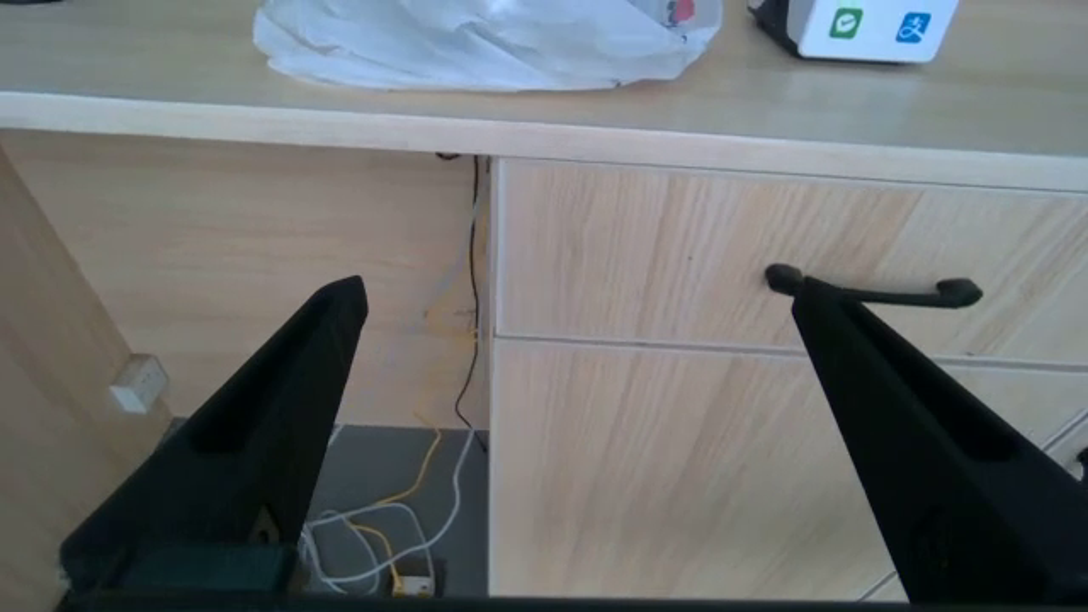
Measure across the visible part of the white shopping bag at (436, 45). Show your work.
True size ≈ 25.4 cm
Edge pixels: (257, 45), (708, 45)
Apparent size = 708 - 257 = 451 px
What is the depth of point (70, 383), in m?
1.021
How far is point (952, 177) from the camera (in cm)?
30.7
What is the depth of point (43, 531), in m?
1.000
